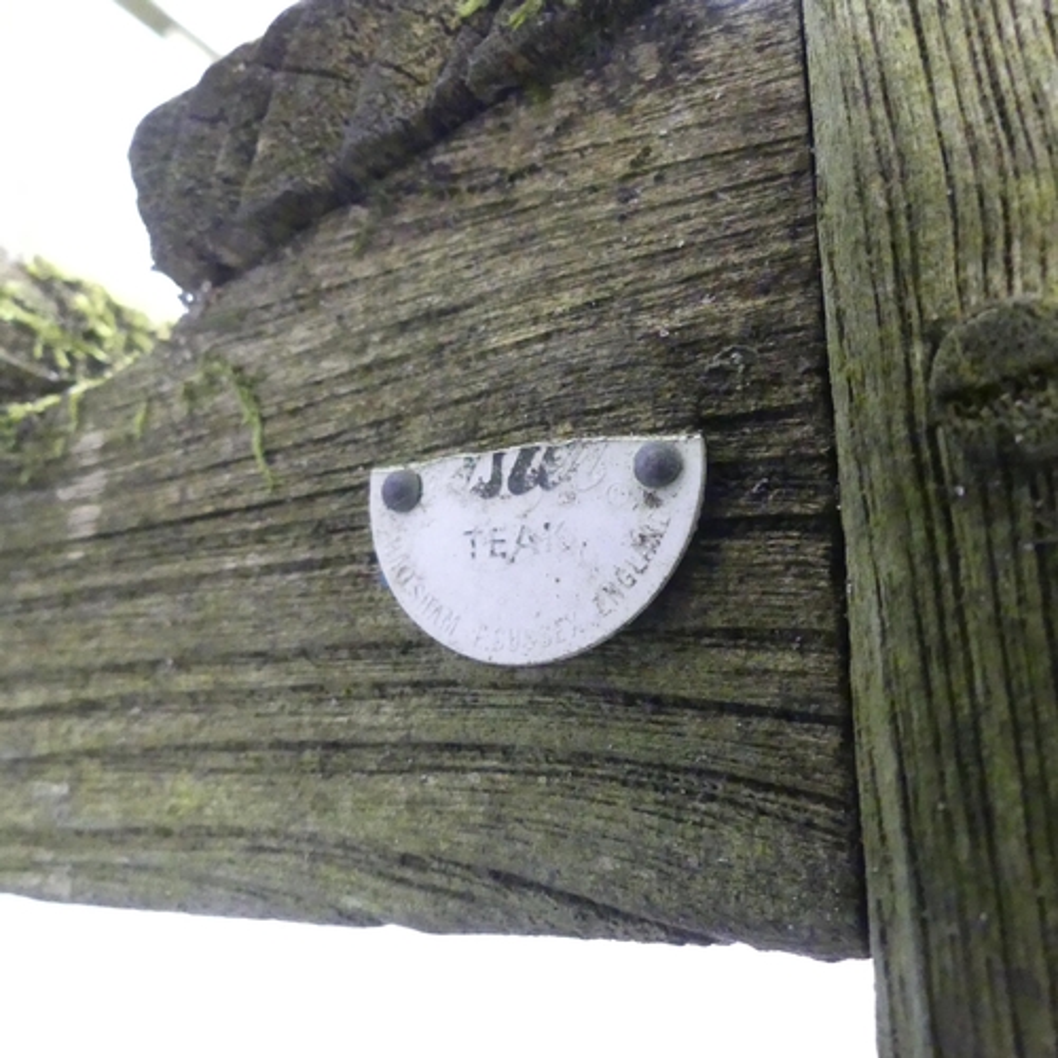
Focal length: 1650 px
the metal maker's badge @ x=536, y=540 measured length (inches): 1.5
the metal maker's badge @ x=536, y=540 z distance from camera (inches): 7.6
